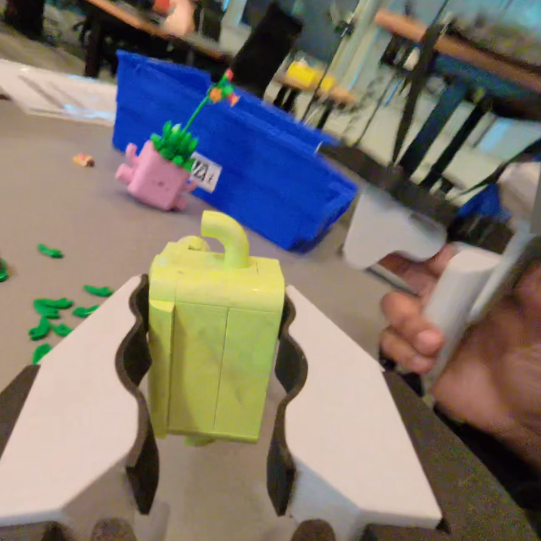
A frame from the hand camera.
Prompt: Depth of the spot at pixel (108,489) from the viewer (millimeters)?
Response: 59 mm

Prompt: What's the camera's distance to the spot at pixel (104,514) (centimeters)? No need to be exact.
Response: 6 cm

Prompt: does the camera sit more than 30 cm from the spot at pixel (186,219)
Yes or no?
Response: Yes

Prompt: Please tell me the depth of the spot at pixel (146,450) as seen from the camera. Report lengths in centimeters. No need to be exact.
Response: 7 cm

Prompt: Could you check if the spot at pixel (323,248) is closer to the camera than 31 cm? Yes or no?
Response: No

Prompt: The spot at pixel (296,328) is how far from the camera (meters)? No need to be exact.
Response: 0.11 m

